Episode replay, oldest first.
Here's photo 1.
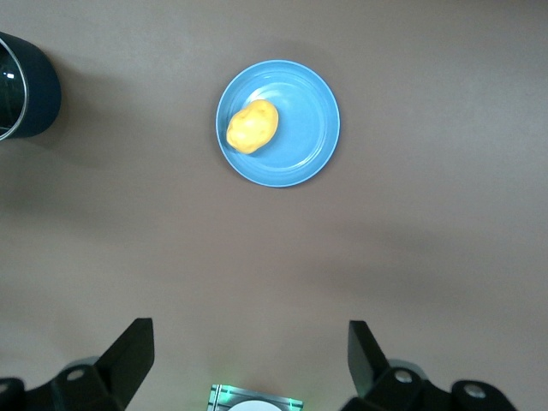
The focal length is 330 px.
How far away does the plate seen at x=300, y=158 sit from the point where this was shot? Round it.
56 centimeters
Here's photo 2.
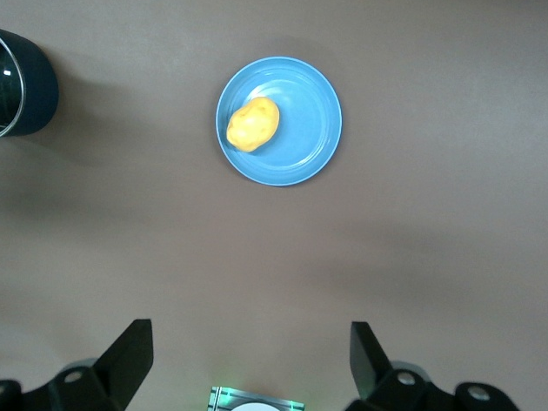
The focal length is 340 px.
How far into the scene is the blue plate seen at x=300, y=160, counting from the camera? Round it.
56 centimeters
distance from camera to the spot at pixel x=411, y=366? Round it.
65 centimeters
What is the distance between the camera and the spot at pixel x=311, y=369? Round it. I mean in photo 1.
66 centimeters
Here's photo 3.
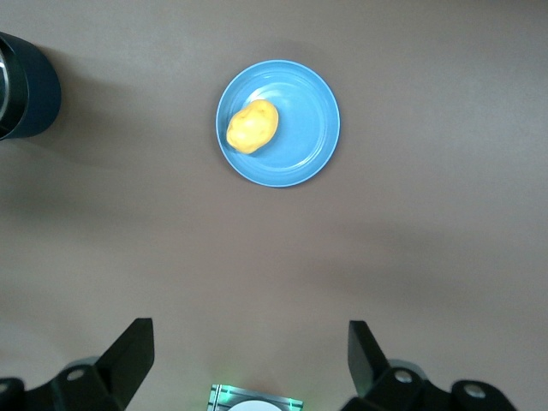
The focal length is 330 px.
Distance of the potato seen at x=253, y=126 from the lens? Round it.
50 centimeters
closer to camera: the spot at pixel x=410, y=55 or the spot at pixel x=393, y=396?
the spot at pixel x=393, y=396
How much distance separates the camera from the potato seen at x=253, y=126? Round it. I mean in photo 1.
50 centimeters
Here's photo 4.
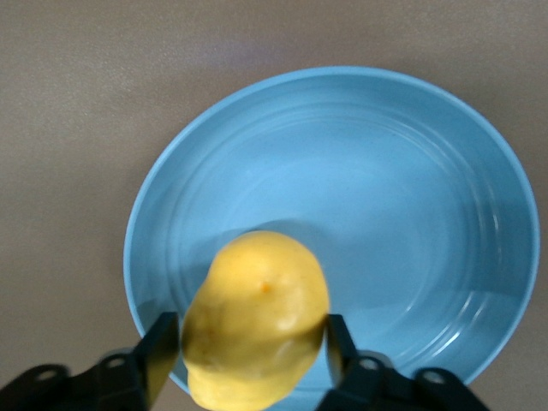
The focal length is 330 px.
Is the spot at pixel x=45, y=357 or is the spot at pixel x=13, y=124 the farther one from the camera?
the spot at pixel x=45, y=357
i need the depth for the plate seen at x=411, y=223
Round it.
17 centimeters
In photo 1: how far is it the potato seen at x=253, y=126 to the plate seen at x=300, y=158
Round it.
10 centimeters
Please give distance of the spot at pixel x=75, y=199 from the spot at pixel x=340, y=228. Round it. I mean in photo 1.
48 centimeters
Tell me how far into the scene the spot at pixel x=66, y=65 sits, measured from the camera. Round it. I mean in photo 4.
15 centimeters
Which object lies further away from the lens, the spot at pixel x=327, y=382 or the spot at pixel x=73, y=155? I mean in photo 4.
the spot at pixel x=327, y=382
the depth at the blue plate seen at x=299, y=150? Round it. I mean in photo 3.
55 centimeters
